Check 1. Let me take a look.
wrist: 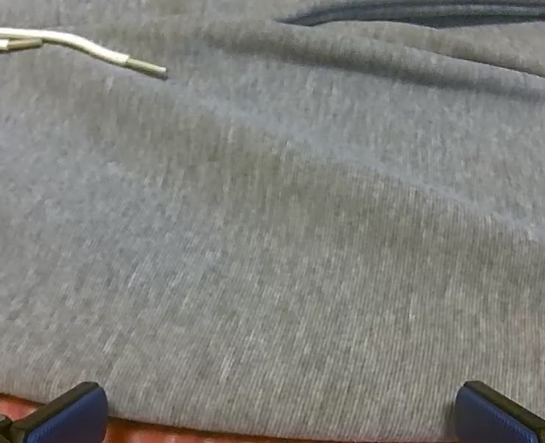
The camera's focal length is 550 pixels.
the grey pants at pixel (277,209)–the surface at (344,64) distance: 95 mm
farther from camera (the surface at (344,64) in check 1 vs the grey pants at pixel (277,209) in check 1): the surface at (344,64) in check 1
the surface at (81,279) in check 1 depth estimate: 190 mm
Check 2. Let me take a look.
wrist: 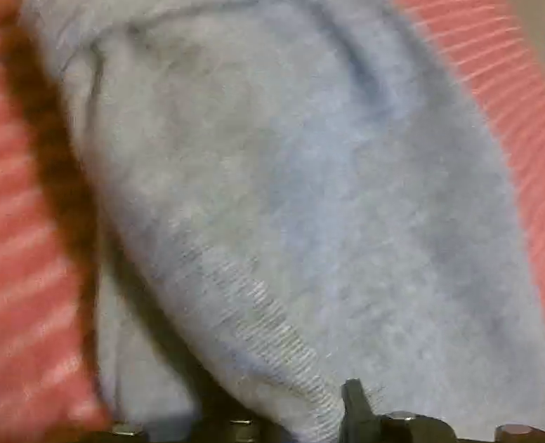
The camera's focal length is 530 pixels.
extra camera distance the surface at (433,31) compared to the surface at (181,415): 206 mm
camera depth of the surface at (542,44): 1551 mm
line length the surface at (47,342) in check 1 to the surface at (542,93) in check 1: 253 mm
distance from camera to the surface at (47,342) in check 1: 174 mm
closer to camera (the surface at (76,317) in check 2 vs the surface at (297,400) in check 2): the surface at (297,400) in check 2
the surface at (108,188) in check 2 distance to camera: 113 mm
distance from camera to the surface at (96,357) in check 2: 126 mm
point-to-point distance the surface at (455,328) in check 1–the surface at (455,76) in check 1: 133 mm
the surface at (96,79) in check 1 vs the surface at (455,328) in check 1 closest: the surface at (455,328) in check 1
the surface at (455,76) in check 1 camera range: 252 mm
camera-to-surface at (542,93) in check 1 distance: 251 mm
